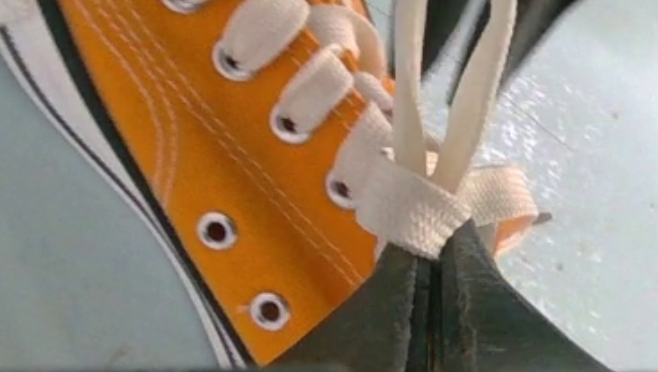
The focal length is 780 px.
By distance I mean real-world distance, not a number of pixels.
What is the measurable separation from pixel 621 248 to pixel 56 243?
0.729 ft

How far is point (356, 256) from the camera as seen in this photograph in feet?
0.55

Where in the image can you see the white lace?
(425, 207)

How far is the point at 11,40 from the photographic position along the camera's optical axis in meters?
0.17

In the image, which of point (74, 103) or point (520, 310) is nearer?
point (520, 310)

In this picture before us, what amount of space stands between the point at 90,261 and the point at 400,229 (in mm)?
94

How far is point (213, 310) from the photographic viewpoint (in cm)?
18.8

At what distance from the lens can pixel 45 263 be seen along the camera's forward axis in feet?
0.59

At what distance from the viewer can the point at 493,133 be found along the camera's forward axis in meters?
0.27

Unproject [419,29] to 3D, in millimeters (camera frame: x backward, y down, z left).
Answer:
(-124, -26, -15)

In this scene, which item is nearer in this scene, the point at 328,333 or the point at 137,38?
the point at 328,333

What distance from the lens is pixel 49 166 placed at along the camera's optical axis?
0.602 ft

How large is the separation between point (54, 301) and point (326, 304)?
61 mm

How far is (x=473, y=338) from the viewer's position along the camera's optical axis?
0.09 metres

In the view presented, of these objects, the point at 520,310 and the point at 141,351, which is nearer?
the point at 520,310

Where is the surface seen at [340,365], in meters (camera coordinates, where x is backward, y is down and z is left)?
(-0.080, 0.018, -0.002)

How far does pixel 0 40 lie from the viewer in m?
0.18

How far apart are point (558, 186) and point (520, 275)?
0.139ft
